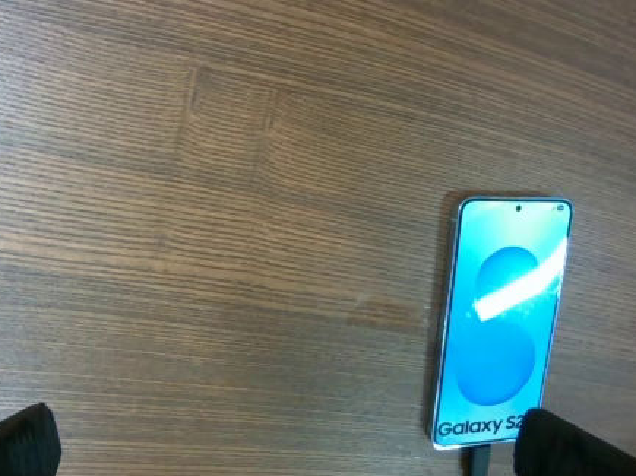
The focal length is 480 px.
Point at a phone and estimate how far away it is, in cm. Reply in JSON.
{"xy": [513, 228], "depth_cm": 25.1}
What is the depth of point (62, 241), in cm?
21.0
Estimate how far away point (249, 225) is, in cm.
22.7
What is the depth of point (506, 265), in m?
0.26
